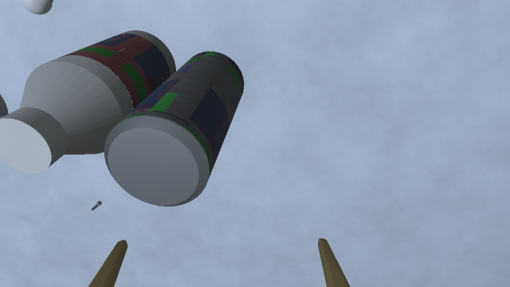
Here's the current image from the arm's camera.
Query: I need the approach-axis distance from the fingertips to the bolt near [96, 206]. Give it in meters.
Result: 0.165 meters.
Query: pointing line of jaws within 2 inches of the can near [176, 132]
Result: Yes.
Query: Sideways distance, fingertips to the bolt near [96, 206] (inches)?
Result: 6.3 inches left.
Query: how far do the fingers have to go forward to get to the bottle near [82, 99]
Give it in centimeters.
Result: 6.8 centimeters.
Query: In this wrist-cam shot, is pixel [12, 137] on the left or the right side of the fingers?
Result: Left.
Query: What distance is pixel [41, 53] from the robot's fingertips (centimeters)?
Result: 25.2 centimeters.
